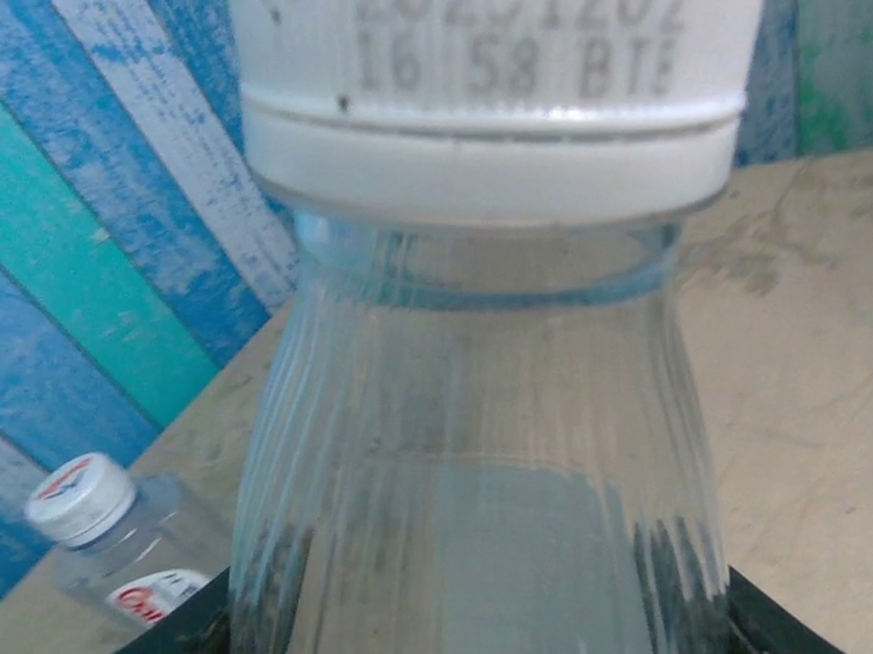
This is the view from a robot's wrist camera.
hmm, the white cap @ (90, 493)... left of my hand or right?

Left

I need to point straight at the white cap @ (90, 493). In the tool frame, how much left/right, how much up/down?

14.1 cm to the left, then 6.7 cm down

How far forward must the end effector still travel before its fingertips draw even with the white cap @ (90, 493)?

About 9.1 cm

